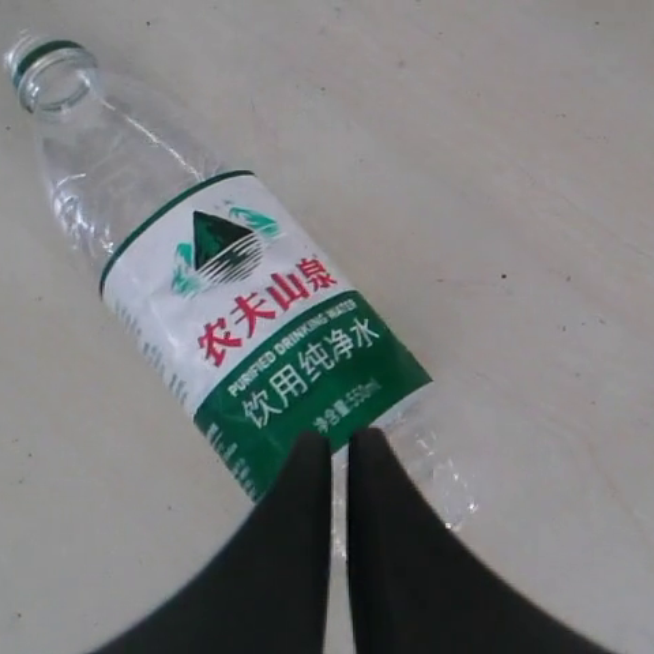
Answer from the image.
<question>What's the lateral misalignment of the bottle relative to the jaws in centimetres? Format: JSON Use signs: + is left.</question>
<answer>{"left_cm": 2.3}</answer>
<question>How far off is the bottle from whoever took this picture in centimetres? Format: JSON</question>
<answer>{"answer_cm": 19.2}</answer>
